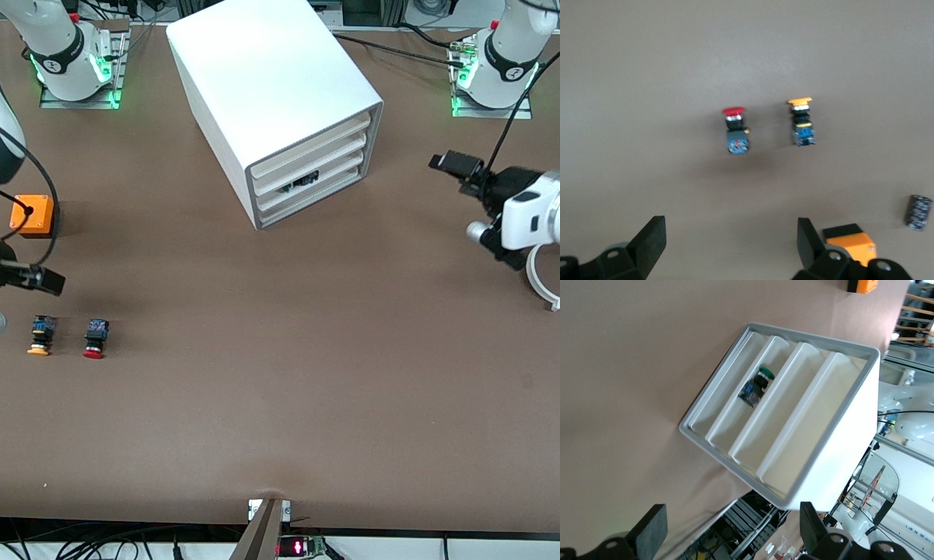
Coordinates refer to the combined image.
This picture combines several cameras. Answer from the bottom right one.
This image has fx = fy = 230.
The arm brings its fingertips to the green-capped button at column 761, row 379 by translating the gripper 3.4cm to the right, 12.2cm up and 29.3cm forward.
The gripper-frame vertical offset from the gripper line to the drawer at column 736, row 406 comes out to 6.9cm up.
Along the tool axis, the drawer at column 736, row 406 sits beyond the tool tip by 29.4cm.
